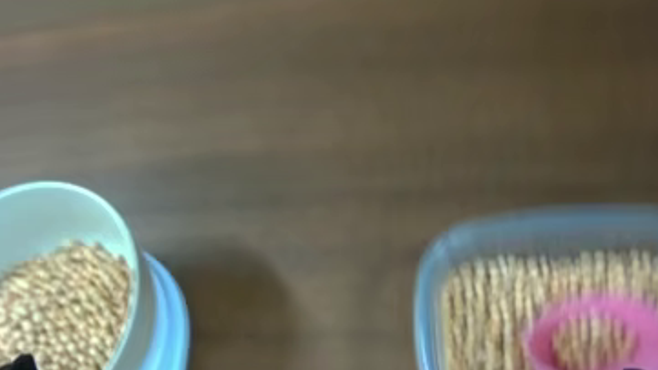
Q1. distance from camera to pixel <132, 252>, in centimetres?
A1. about 34.2 centimetres

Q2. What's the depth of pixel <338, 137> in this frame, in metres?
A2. about 0.473 metres

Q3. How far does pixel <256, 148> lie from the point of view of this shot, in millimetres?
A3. about 486 millimetres

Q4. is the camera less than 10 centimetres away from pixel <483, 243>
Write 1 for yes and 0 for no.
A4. 0

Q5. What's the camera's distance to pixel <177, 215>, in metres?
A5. about 0.471 metres

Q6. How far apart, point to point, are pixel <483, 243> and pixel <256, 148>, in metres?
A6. about 0.217 metres

